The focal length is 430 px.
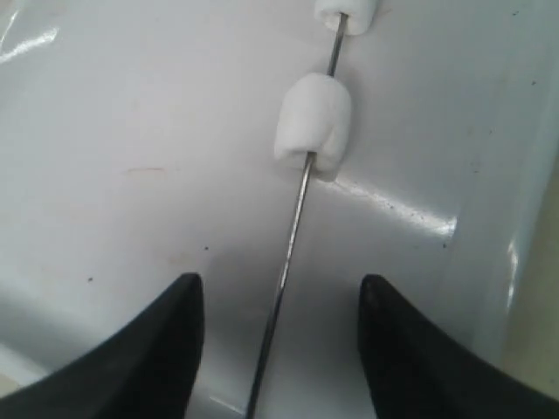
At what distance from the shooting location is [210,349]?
128 mm

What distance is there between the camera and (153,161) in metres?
0.145

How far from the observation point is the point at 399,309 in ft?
0.313

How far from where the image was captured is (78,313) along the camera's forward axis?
0.435ft

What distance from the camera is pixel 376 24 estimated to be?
157 mm

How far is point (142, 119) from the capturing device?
0.150 metres

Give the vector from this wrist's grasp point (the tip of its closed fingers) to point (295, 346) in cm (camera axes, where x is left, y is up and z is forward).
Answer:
(-0.3, -1.4, 0.7)

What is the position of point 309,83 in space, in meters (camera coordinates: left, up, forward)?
(-0.010, 0.035, 0.140)

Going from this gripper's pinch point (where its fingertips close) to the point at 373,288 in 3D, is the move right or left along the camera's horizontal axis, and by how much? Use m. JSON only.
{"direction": "right", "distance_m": 0.022}

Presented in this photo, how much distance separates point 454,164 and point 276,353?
0.268ft

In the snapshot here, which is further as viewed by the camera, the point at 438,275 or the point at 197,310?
the point at 438,275

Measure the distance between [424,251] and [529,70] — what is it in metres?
0.074

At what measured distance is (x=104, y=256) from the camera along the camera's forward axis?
5.40 inches

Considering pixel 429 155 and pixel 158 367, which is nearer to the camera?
pixel 158 367

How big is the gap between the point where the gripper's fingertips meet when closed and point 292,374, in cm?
2.2

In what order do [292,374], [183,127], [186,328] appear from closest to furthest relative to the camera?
1. [186,328]
2. [292,374]
3. [183,127]

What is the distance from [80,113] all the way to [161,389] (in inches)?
4.18

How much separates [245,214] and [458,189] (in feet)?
0.225

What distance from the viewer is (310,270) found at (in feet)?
0.437

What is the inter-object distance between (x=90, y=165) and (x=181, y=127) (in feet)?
0.108

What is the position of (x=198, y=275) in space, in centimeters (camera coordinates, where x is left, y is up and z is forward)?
(2.1, -2.3, 11.4)

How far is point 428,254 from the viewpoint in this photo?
0.434ft

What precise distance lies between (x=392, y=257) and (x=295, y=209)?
34 mm

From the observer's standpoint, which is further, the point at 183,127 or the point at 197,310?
the point at 183,127

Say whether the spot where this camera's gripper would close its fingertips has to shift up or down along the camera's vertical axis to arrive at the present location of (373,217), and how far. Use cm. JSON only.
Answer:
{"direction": "up", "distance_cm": 2.3}

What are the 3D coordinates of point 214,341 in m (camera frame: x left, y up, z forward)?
(0.019, -0.045, 0.129)

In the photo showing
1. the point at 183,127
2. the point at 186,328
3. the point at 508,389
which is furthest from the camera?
the point at 183,127
